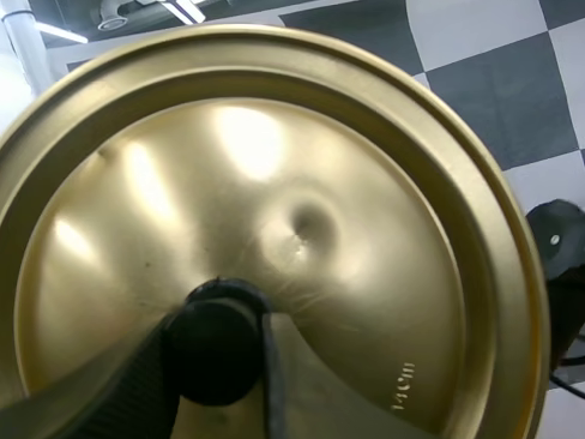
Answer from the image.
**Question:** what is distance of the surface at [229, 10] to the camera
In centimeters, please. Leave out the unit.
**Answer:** 516.2

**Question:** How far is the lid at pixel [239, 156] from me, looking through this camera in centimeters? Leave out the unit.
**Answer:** 15.2

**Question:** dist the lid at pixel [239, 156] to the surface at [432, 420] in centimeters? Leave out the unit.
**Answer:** 10.3

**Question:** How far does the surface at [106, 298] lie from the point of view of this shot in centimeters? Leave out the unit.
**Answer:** 14.7

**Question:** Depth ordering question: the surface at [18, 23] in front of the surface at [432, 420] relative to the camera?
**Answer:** no

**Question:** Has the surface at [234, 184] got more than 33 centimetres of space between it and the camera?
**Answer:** no

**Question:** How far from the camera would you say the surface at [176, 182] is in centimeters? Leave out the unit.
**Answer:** 15.1

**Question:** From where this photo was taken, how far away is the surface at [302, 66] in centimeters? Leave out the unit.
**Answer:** 14.8

